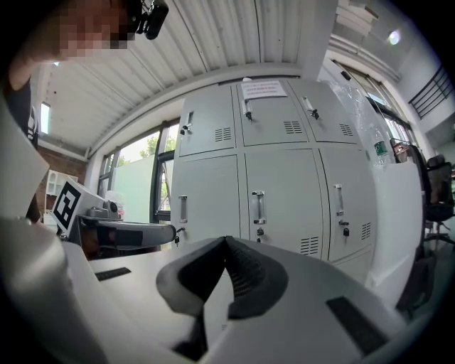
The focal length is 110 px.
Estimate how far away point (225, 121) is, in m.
0.438
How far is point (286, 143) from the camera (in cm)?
36.2
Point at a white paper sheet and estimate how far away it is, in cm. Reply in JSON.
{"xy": [264, 89], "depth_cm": 43.2}
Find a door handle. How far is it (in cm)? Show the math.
Location: (259, 219)
Opposite edges: (258, 190), (259, 224)
Span in the image = √((259 − 258)² + (224 − 190)²) = 34 px
Physical span ≈ 11.1 cm
Distance = focal length × physical span / span in the image = 110 × 11.1 / 34 = 35.9 cm
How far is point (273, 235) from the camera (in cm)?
31.5
